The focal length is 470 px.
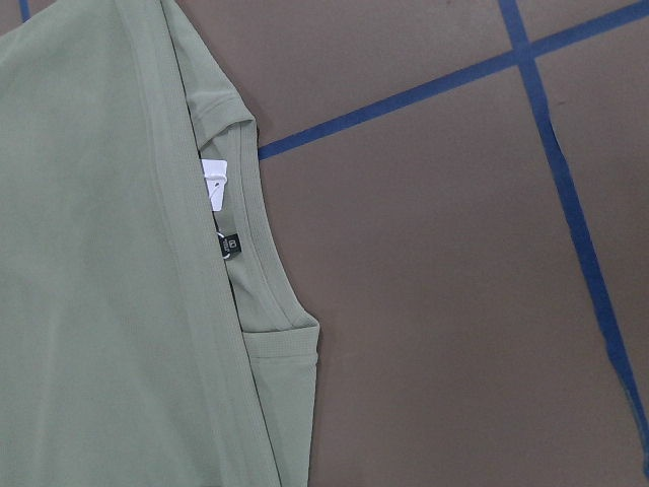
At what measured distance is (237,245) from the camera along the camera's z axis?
351 mm

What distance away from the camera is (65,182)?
407mm

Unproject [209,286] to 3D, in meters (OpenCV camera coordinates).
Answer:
(-0.087, 0.033, 0.349)

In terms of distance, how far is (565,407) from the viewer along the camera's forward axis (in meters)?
0.278

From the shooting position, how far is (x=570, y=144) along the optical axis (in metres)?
0.284

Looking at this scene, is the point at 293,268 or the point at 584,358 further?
the point at 293,268

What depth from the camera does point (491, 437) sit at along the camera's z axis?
0.953 feet

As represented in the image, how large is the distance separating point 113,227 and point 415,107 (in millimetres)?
258

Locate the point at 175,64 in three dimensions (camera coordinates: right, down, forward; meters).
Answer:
(-0.121, -0.143, 0.378)

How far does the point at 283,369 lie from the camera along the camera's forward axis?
33.2cm

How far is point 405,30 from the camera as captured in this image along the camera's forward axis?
321 mm

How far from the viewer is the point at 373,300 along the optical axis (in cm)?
31.9

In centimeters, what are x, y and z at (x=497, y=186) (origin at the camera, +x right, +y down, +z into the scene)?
(10.9, -3.5, 29.7)

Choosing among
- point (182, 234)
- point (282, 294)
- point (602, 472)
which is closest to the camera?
point (602, 472)

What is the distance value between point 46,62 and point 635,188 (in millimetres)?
479

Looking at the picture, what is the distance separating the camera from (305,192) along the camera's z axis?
0.339 m

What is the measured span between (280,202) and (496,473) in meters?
0.228

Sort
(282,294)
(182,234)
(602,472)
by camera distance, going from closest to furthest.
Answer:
(602,472), (282,294), (182,234)

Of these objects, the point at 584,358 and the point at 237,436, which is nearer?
the point at 584,358

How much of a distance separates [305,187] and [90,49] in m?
0.241

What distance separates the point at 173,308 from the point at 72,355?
109mm

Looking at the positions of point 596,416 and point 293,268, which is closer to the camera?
point 596,416

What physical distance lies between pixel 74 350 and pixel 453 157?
13.43 inches
